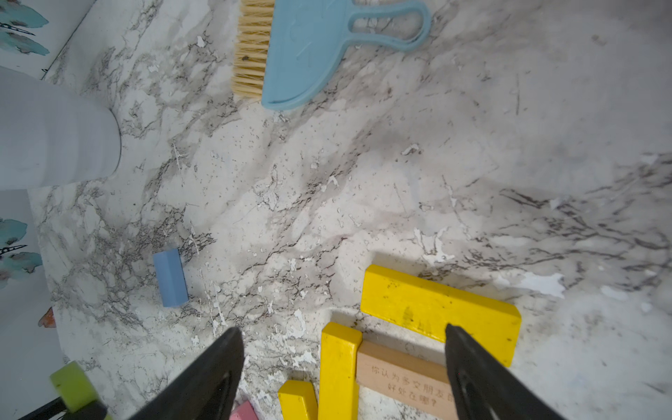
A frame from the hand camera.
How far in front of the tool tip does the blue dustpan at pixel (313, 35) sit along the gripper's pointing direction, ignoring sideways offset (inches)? 5.8 in.
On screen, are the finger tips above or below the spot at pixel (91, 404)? Above.
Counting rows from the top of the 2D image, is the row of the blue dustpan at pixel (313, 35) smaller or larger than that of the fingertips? Smaller.
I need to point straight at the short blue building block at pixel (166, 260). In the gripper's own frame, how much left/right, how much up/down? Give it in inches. Left by 7.7 in / down by 3.2 in.
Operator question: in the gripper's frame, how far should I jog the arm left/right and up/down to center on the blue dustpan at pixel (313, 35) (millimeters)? Left by 20 mm / up by 117 mm.
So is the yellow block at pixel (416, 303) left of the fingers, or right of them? Right.
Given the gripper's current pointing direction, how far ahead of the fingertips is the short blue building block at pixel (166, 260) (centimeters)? 15.0 cm.
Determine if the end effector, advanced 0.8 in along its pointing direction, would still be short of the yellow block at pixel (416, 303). Yes.
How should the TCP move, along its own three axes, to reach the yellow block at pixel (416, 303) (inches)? Right by 2.0 in / down by 1.2 in / forward by 1.9 in.
